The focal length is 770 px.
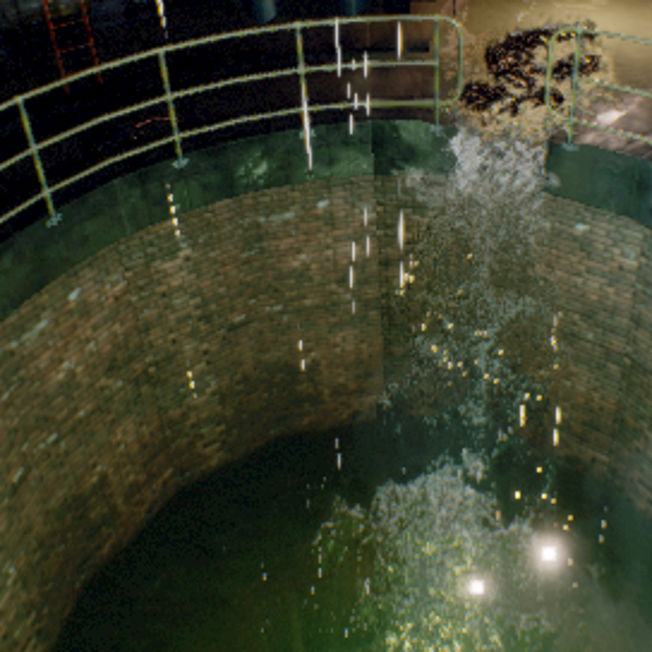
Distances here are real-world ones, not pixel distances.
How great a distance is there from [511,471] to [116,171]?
7240 millimetres

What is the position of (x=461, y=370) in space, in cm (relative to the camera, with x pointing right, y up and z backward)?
(186, -51, -1088)

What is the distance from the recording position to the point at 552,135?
788cm

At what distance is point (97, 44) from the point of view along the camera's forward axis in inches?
385

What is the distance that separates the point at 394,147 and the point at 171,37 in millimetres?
3839

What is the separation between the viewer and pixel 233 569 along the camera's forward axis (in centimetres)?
1287

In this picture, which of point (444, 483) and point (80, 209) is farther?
point (444, 483)

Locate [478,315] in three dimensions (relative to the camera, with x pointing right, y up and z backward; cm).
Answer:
(198, 22, -1016)

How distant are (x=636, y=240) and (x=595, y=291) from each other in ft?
3.00

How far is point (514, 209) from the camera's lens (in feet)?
29.3

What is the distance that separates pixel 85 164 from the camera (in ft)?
26.2

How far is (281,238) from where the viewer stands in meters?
9.50

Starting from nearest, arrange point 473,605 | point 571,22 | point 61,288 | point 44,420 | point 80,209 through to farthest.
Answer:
point 80,209 < point 61,288 < point 44,420 < point 571,22 < point 473,605

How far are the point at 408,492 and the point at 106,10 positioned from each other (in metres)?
8.55

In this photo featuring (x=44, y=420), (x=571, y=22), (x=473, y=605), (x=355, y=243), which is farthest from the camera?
(x=473, y=605)

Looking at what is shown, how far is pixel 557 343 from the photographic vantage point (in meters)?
9.78

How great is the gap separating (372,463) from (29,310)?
6.26 m

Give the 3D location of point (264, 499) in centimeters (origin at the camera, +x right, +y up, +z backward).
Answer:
(-90, -244, -1236)

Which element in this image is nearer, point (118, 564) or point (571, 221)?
point (571, 221)

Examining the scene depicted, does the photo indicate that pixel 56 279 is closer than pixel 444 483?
Yes

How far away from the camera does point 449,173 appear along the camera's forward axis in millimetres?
8528

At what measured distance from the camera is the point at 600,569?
11.8 m

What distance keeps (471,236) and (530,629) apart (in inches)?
298
